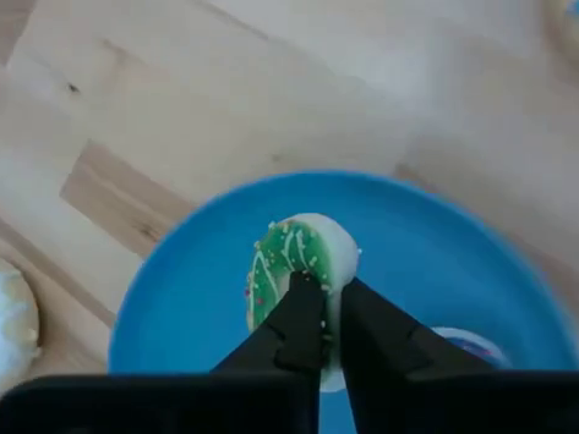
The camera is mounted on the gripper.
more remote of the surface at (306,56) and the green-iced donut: The surface at (306,56)
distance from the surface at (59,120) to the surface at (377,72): 0.178m
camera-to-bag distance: Not in frame
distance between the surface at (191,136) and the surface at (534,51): 0.164m
